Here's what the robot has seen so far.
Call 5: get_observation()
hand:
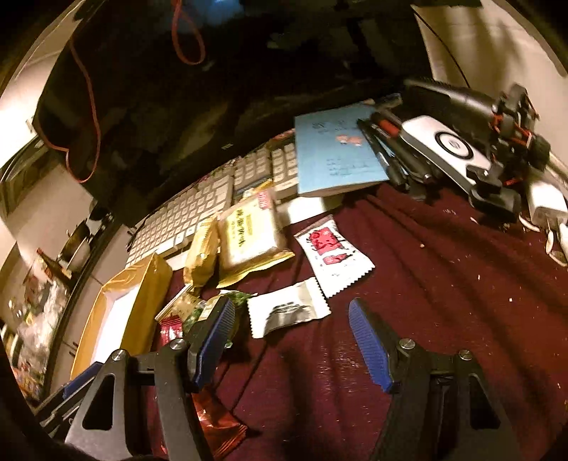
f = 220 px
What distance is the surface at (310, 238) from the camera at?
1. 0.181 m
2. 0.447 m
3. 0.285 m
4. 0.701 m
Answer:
1.
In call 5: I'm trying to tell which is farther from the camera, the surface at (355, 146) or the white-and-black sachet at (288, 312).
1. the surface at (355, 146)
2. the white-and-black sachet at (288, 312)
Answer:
1.
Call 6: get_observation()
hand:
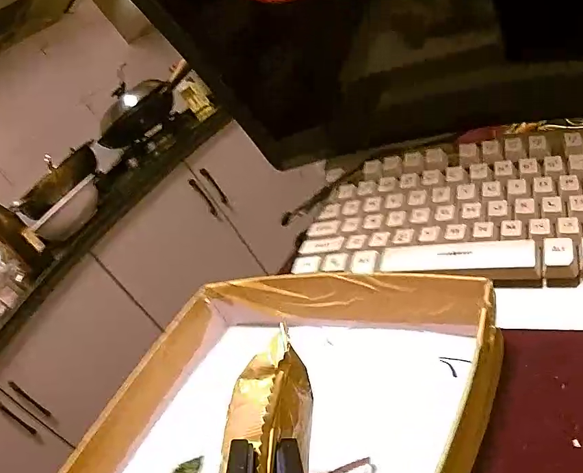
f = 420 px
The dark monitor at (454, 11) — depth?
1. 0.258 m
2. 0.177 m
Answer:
1.
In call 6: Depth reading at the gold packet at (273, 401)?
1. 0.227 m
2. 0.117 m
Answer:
2.
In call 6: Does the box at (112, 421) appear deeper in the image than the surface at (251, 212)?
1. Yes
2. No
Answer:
2.
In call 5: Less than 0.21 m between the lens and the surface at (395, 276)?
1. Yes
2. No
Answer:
1.
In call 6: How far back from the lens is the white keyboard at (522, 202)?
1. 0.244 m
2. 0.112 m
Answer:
1.
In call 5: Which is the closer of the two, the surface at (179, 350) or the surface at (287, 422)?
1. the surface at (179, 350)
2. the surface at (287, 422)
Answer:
1.
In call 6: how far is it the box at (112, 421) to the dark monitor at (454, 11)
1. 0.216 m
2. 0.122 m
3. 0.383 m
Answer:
3.
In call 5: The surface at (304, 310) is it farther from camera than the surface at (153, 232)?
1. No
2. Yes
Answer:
1.
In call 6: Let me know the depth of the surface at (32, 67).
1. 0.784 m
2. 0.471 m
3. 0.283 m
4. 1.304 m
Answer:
4.
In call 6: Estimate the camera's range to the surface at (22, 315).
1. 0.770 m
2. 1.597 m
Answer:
1.
